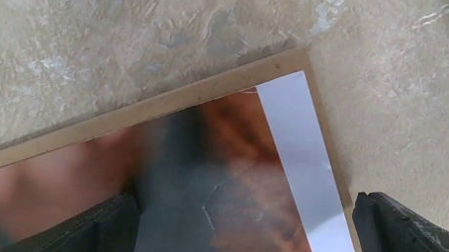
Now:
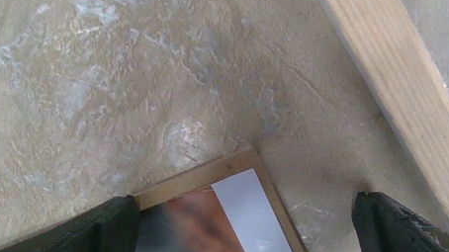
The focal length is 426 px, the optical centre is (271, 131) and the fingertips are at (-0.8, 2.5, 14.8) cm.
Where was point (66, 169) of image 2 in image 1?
[93, 55]
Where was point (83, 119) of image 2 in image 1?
out of view
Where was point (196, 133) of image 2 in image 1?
[244, 24]
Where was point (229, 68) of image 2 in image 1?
out of view
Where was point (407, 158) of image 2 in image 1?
out of view
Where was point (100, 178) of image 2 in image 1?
[131, 68]
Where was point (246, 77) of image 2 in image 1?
out of view
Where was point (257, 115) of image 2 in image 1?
[312, 7]
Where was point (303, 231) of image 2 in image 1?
[340, 140]
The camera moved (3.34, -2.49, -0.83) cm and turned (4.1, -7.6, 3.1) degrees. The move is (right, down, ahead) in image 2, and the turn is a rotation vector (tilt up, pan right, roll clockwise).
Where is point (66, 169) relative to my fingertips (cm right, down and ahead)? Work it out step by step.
Same point in image 1: (93, 55)
Lens distortion: small
Corrected for the turn = (93, 55) rotated by (-4.1, 7.6, -3.1) degrees = (155, 97)
Disparity in x = 155 − 66 = 89 px
Pixels from centre = 155 − 271 = -116 px
Depth = (focal length × move right − pixels from centre × move ahead) / disparity = (426 × 3.34 − (-116) × (-0.83)) / 89 = (1422.84 − 96.28) / 89 = 1326.56 / 89 = 14.9 cm
Right of the camera = (x − centre x) × depth / focal length = (66 − 271) × 14.9 / 426 = -7.2 cm
Down from the camera = (y − centre y) × depth / focal length = (169 − 131) × 14.9 / 426 = 1.3 cm
From the fingertips = (right, down, depth) − fingertips = (-7.2, 1.3, 14.9) − (-0.8, 2.5, 14.8) = (-6.4, -1.2, 0.1) cm
Would closing now pinch that exact spot? no
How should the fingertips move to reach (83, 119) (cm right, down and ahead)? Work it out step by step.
Same point in image 1: out of view, so can't triangulate
Depth ≈ 14.3 cm
Right of the camera = (x − centre x) × depth / focal length = (83 − 271) × 14.3 / 426 = -6.3 cm
Down from the camera = (y − centre y) × depth / focal length = (119 − 131) × 14.3 / 426 = -0.4 cm
From the fingertips = (right, down, depth) − fingertips = (-6.3, -0.4, 14.3) − (-0.8, 2.5, 14.8) = (-5.5, -2.9, -0.5) cm
Would closing now pinch that exact spot? no
